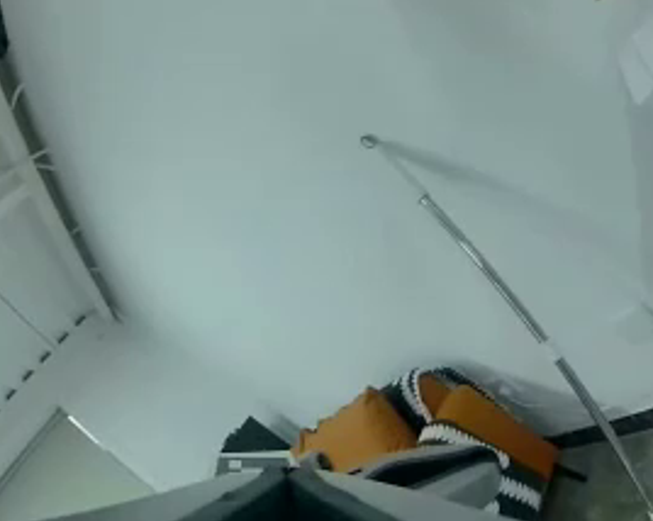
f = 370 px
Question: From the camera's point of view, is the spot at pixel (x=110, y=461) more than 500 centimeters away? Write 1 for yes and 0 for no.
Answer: 0

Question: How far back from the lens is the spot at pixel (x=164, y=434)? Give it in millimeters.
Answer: 2737

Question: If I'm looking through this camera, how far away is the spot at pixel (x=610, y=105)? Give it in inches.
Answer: 18.8

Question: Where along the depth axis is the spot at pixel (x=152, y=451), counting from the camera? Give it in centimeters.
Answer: 265.0

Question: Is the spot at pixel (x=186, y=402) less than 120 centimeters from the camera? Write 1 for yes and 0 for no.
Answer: 0

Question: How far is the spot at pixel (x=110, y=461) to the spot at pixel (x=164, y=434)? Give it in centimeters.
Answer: 61.9

